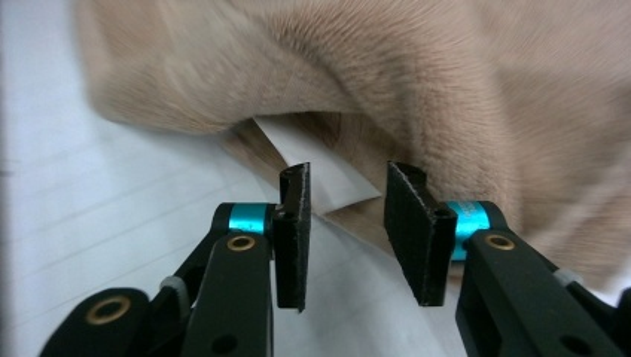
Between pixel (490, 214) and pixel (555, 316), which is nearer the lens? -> Pixel (555, 316) is closer to the camera.
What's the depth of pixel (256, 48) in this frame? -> It's roughly 12.6 cm from the lens.
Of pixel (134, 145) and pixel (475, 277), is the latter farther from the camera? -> No
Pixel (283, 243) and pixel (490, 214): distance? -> roughly 5.1 cm
